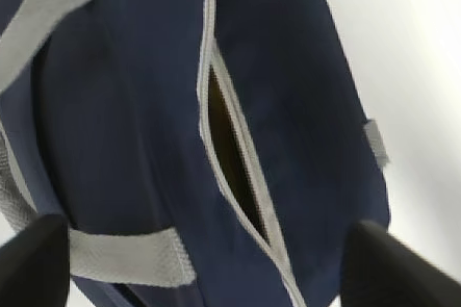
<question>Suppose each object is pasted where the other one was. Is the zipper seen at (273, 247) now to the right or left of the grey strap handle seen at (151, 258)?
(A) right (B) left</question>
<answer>(B) left</answer>
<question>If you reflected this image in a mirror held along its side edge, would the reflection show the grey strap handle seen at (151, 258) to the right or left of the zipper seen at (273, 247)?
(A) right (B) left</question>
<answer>(A) right</answer>
